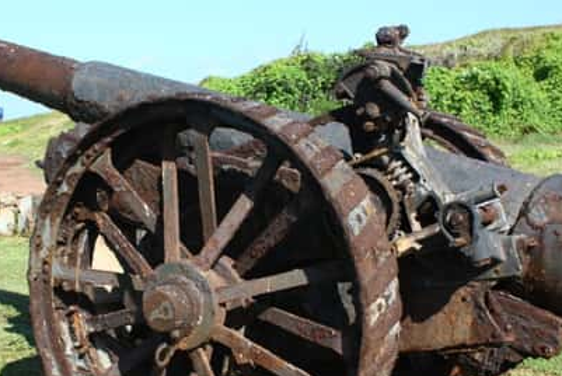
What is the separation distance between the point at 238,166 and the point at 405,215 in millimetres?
845

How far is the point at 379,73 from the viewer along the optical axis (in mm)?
4122

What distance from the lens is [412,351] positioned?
4.24m

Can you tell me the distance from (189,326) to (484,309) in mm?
1280

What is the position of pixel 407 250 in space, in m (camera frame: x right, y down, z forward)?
(0.52, 0.26, 3.88)

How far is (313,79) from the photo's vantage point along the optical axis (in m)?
21.3

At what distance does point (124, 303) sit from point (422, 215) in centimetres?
159

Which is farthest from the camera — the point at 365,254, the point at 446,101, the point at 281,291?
the point at 446,101

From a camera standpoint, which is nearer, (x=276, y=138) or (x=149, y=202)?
(x=276, y=138)

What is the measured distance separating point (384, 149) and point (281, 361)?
1057mm

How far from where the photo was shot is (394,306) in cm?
369

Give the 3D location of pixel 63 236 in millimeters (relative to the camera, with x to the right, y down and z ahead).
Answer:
(-1107, 246, 4675)

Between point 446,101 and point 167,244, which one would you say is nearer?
point 167,244

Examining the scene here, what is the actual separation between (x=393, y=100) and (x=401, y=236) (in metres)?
0.62

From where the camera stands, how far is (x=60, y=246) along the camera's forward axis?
4680mm

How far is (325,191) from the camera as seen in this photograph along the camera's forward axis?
361 cm

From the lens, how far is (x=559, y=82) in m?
20.8

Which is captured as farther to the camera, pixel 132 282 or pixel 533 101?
pixel 533 101

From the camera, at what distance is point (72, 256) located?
187 inches

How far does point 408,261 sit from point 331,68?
1749 cm

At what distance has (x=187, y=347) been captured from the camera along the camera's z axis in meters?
4.09

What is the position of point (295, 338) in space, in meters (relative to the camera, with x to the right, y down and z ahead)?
(0.07, 0.78, 4.78)

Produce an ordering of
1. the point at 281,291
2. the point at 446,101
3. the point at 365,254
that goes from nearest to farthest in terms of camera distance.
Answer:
the point at 365,254
the point at 281,291
the point at 446,101
